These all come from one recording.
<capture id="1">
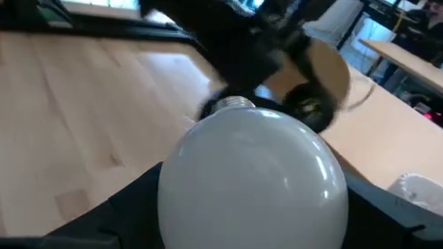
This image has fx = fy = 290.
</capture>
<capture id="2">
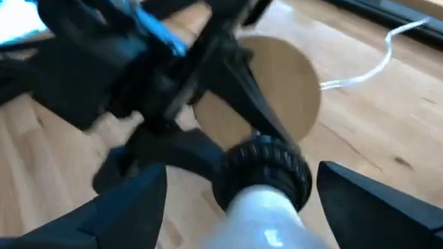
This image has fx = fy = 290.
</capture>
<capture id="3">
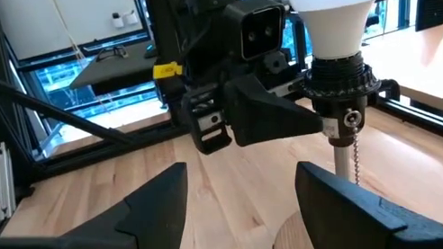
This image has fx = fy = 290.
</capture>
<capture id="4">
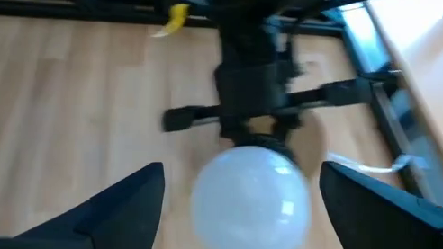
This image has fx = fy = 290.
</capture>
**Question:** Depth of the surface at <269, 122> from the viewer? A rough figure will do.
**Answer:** 27 centimeters

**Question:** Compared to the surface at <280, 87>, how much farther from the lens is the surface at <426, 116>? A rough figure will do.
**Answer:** 39 centimeters

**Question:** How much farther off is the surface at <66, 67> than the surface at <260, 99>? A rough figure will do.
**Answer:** 27 centimeters

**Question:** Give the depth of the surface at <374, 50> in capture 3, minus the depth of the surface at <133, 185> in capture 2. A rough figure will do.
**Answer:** 94 centimeters

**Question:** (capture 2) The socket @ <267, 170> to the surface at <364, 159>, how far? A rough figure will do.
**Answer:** 25 centimeters

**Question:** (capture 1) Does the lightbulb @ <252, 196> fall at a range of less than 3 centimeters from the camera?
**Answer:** No

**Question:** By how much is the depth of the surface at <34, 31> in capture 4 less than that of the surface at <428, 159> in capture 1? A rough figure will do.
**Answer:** 30 centimeters

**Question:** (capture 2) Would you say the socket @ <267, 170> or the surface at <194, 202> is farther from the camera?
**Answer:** The surface at <194, 202>

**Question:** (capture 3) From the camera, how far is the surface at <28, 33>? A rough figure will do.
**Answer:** 265 centimeters

